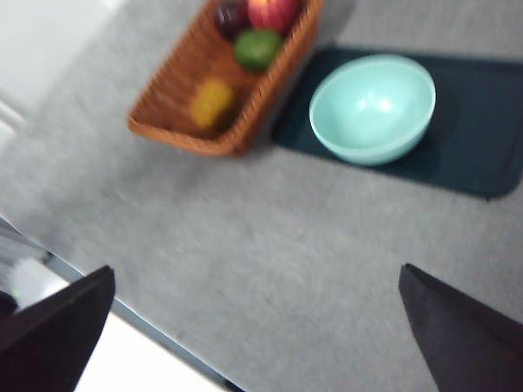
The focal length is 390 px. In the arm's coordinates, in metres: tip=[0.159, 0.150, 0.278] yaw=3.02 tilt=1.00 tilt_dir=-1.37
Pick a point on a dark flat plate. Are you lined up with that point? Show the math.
Dark flat plate: at (475, 142)
Where the gripper would land if lowered straight down: (394, 371)
Gap right in the picture ~ 0.111 m
Gap up in the picture ~ 0.200 m
Picture right, in the arm's axes = (cos(yaw), sin(yaw)) = (cos(3.02), sin(3.02)) = (-0.993, 0.121)
Picture up, in the arm's axes = (-sin(yaw), cos(yaw)) = (-0.121, -0.993)
Move = gap right * picture right + gap up * picture up = 0.111 * (-0.993, 0.121) + 0.200 * (-0.121, -0.993) = (-0.134, -0.185) m
Target = tip + move = (0.159, 0.150) + (-0.134, -0.185) = (0.025, -0.035) m
Length of the move = sqrt((-0.134)**2 + (-0.185)**2) = 0.228 m
Lined up (within 0.02 m)? 0.228 >= 0.02, so no
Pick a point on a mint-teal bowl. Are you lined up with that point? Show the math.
Mint-teal bowl: at (371, 108)
Where the gripper would land if lowered straight down: (394, 371)
Gap right in the picture ~ 0.023 m (as if seen from straight overhead; perspective puts the point's pixel left of the landing spot)
Gap up in the picture ~ 0.265 m
Picture right, in the arm's axes = (cos(yaw), sin(yaw)) = (cos(3.02), sin(3.02)) = (-0.993, 0.121)
Picture up, in the arm's axes = (-sin(yaw), cos(yaw)) = (-0.121, -0.993)
Move = gap right * picture right + gap up * picture up = 0.023 * (-0.993, 0.121) + 0.265 * (-0.121, -0.993) = (-0.055, -0.260) m
Target = tip + move = (0.159, 0.150) + (-0.055, -0.260) = (0.104, -0.110) m
Length of the move = sqrt((-0.055)**2 + (-0.260)**2) = 0.266 m
Lined up (within 0.02 m)? 0.266 >= 0.02, so no
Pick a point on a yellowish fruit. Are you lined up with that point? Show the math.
Yellowish fruit: at (212, 102)
Where the gripper would land if lowered straight down: (394, 371)
Gap right in the picture ~ -0.156 m
Gap up in the picture ~ 0.300 m
Picture right, in the arm's axes = (cos(yaw), sin(yaw)) = (cos(3.02), sin(3.02)) = (-0.993, 0.121)
Picture up, in the arm's axes = (-sin(yaw), cos(yaw)) = (-0.121, -0.993)
Move = gap right * picture right + gap up * picture up = -0.156 * (-0.993, 0.121) + 0.300 * (-0.121, -0.993) = (0.119, -0.317) m
Target = tip + move = (0.159, 0.150) + (0.119, -0.317) = (0.278, -0.167) m
Length of the move = sqrt(0.119**2 + (-0.317)**2) = 0.339 m
Lined up (within 0.02 m)? 0.339 >= 0.02, so no
